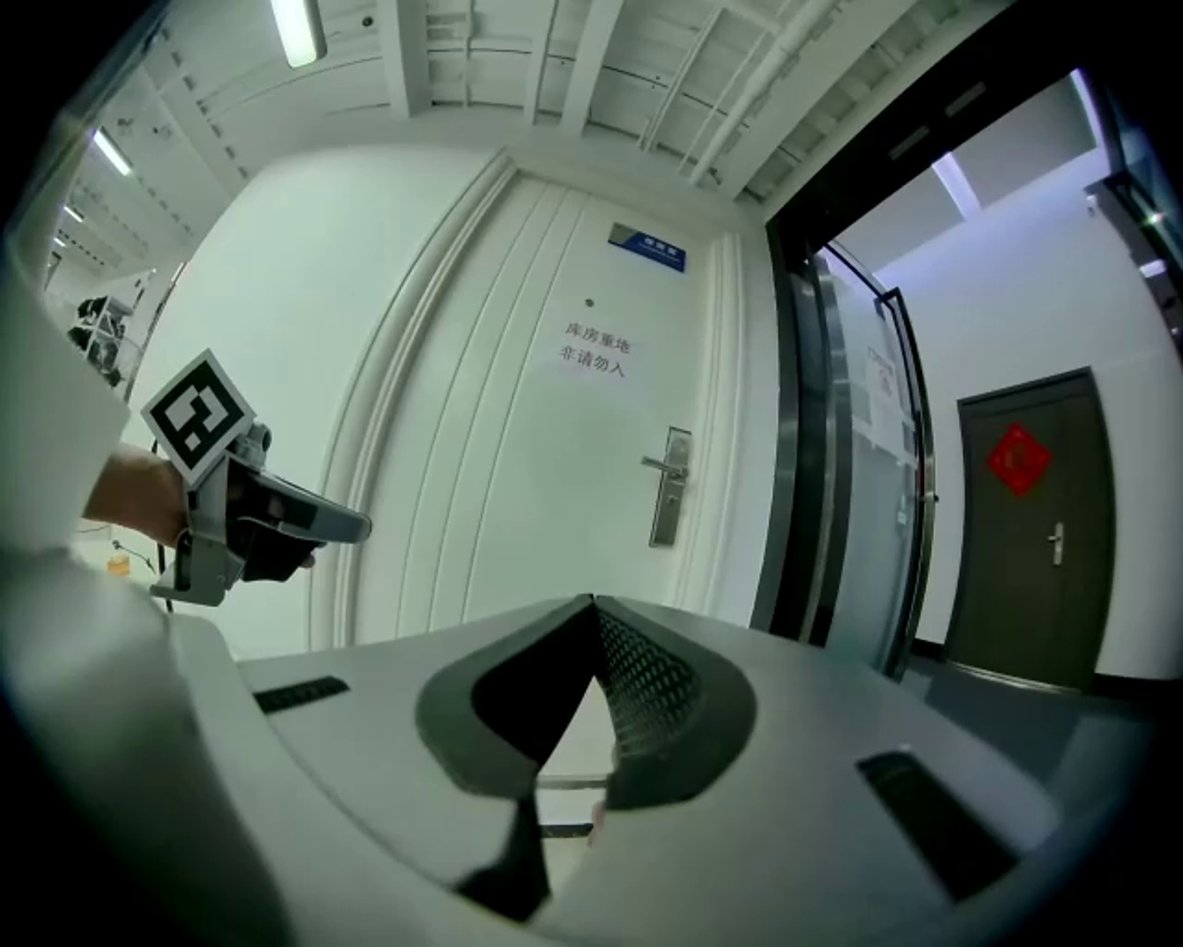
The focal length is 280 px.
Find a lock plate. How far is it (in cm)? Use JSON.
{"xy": [668, 487], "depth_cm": 75.8}
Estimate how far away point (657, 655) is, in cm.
7.3
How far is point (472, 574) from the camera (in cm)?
62.9
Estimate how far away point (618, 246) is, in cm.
82.0
